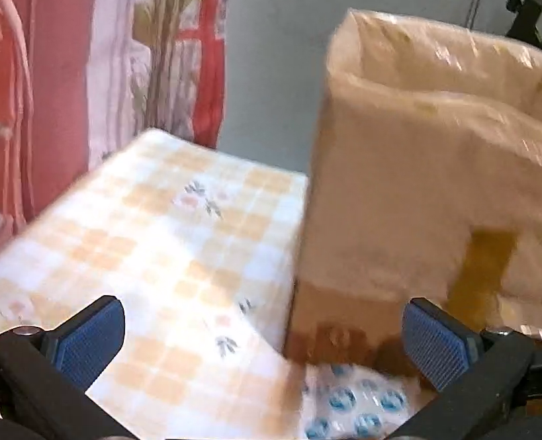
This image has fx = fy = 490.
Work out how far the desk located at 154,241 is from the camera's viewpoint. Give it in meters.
I'd estimate 0.457 meters.
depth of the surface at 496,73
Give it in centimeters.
Looks like 38.6 centimeters.
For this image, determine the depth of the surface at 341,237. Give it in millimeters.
Close to 287 millimeters.
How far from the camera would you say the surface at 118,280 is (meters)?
Approximately 0.407 meters.
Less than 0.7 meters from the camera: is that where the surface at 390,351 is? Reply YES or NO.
YES
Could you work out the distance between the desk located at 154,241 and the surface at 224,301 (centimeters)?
Estimated: 9.8 centimeters.
